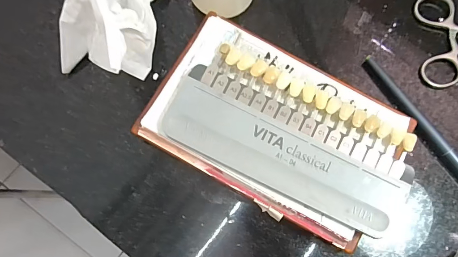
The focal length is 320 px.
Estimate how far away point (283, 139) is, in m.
0.192
